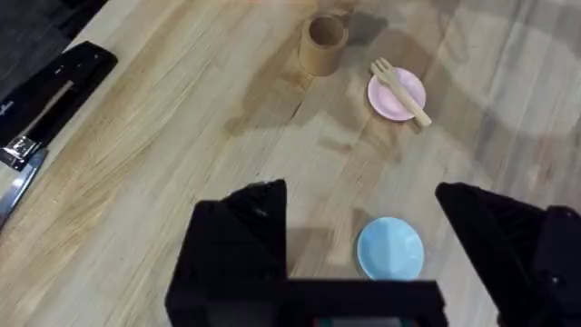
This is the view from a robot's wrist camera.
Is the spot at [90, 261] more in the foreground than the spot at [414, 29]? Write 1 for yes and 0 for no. 1
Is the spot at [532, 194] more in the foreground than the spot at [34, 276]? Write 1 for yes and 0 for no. 0
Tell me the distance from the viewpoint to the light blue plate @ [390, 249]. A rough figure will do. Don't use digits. three hundred ninety-six millimetres
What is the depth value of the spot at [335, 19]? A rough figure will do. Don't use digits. four hundred nineteen millimetres
